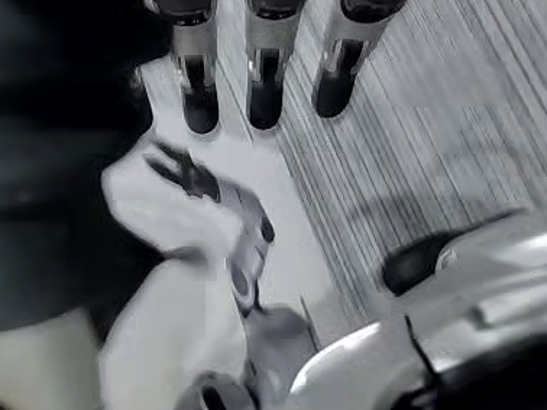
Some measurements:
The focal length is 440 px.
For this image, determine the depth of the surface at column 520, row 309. about 14.2 cm
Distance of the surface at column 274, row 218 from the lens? about 56.2 cm
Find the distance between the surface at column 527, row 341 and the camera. about 13.2 cm
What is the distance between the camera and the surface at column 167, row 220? about 35.0 cm
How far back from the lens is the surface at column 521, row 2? about 52.9 cm
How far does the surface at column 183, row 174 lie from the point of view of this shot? about 41.1 cm
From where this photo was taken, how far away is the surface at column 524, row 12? about 52.9 cm
